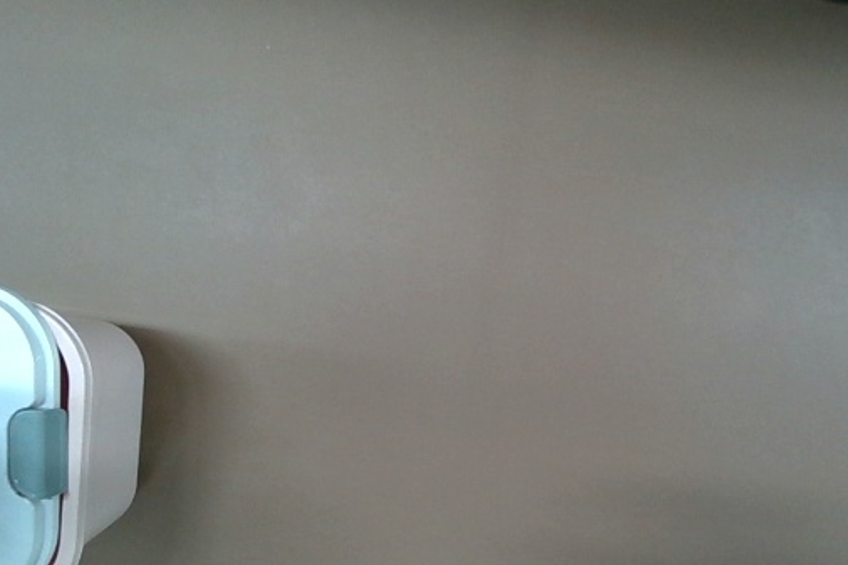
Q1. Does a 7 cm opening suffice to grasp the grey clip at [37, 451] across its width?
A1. yes

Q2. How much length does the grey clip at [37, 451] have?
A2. 6.7 cm

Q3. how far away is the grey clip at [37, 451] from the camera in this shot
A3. 46.0 cm

